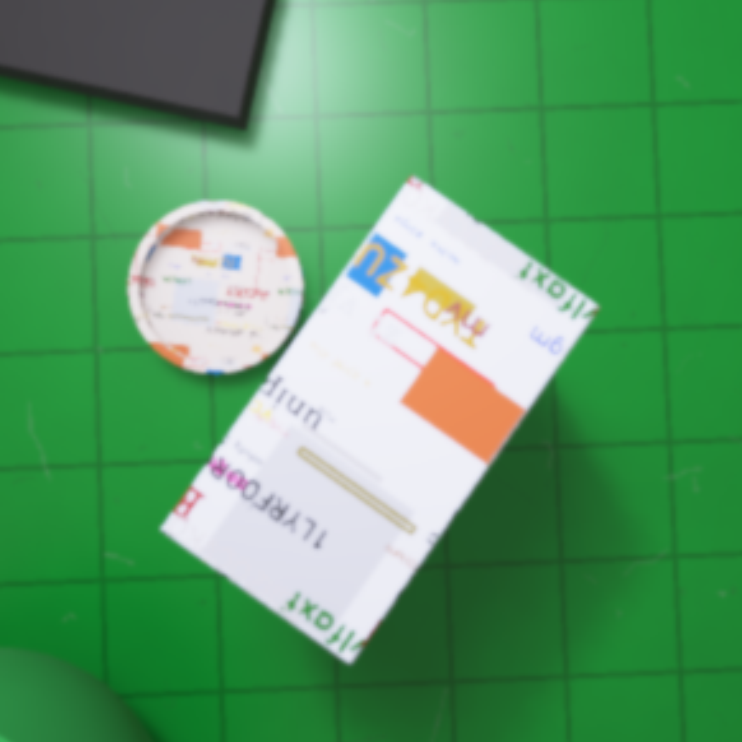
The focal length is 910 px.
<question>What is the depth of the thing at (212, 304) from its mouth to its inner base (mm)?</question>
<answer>8</answer>
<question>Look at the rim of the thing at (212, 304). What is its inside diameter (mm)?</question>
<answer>66</answer>
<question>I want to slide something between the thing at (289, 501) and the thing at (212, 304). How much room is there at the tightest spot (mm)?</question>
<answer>18</answer>
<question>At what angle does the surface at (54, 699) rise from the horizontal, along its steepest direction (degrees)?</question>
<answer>84</answer>
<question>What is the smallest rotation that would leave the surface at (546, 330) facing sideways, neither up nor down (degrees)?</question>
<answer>90</answer>
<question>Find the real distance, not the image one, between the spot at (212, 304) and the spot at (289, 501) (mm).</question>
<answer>171</answer>
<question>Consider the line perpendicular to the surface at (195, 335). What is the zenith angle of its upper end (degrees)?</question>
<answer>0</answer>
